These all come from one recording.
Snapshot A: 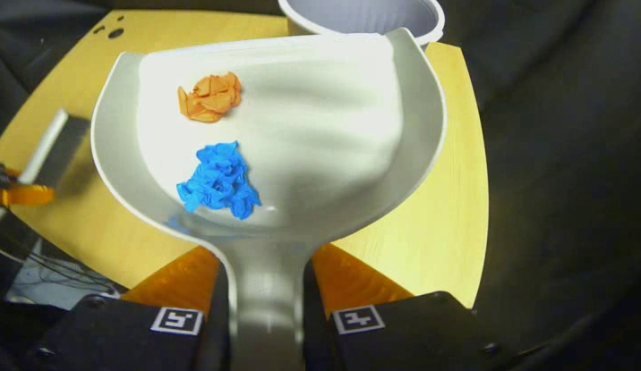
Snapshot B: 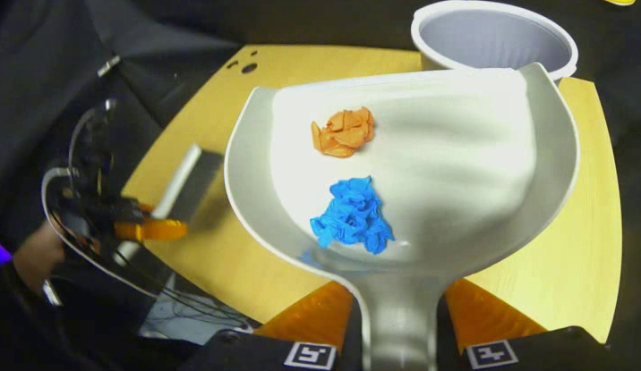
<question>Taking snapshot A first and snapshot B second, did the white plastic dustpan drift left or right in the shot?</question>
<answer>Right.</answer>
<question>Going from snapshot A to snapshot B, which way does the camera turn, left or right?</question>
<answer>Left.</answer>
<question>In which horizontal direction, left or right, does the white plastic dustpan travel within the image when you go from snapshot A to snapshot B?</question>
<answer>Right.</answer>
